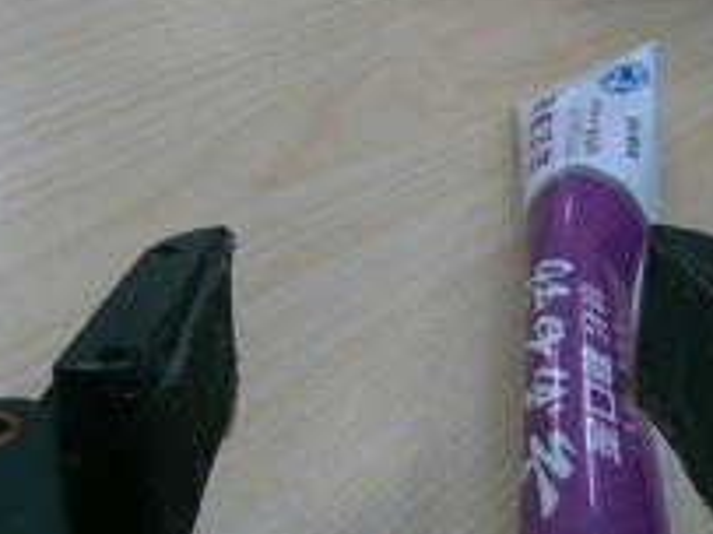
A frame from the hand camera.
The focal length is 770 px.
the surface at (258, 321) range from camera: 6.9 inches
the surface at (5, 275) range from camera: 7.0 inches
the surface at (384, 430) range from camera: 6.3 inches
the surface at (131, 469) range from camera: 2.8 inches
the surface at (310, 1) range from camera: 10.6 inches
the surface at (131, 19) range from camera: 10.0 inches
